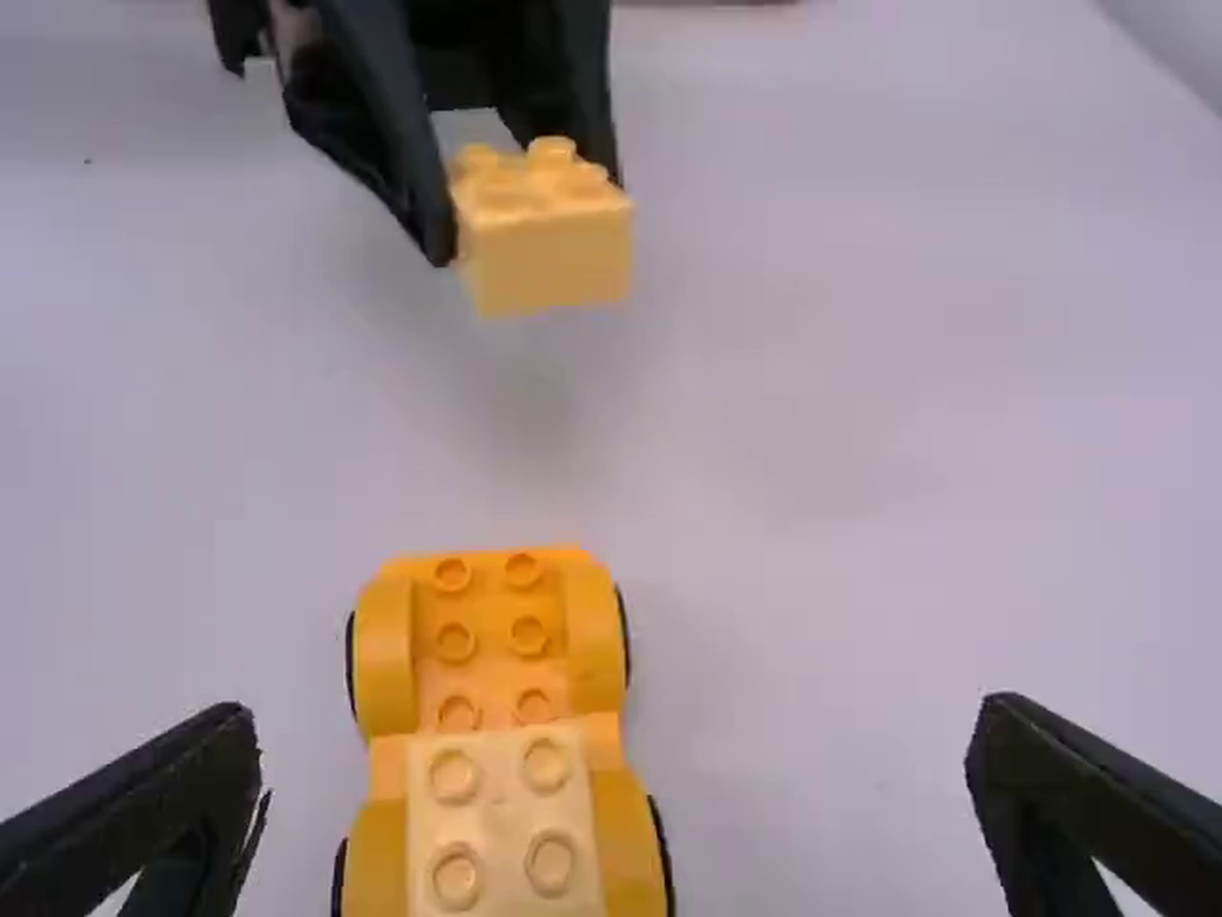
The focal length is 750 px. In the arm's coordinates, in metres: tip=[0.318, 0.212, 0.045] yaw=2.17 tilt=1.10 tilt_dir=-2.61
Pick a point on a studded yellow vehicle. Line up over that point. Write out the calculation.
Studded yellow vehicle: at (506, 807)
Going straight down, the gripper lands at: (587, 820)
Gap right in the image ~ -0.014 m
Gap up in the image ~ 0.001 m
Image right, in the arm's axes = (cos(yaw), sin(yaw)) = (cos(2.17), sin(2.17)) = (-0.564, 0.826)
Image up, in the arm's axes = (-sin(yaw), cos(yaw)) = (-0.826, -0.564)
Move = gap right * image right + gap up * image up = -0.014 * (-0.564, 0.826) + 0.001 * (-0.826, -0.564) = (0.007, -0.012) m
Target = tip + move = (0.318, 0.212) + (0.007, -0.012) = (0.325, 0.200) m
Length of the move = sqrt(0.007**2 + (-0.012)**2) = 0.014 m
Lined up before moving (within 0.02 m)? 0.014 < 0.02, so yes
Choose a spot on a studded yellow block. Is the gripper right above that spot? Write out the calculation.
Studded yellow block: at (545, 220)
Going straight down, the gripper lands at: (587, 820)
Gap right in the image ~ -0.015 m
Gap up in the image ~ 0.090 m
Image right, in the arm's axes = (cos(yaw), sin(yaw)) = (cos(2.17), sin(2.17)) = (-0.564, 0.826)
Image up, in the arm's axes = (-sin(yaw), cos(yaw)) = (-0.826, -0.564)
Move = gap right * image right + gap up * image up = -0.015 * (-0.564, 0.826) + 0.090 * (-0.826, -0.564) = (-0.066, -0.063) m
Target = tip + move = (0.318, 0.212) + (-0.066, -0.063) = (0.252, 0.149) m
Length of the move = sqrt((-0.066)**2 + (-0.063)**2) = 0.091 m
Lined up (within 0.02 m)? 0.091 >= 0.02, so no
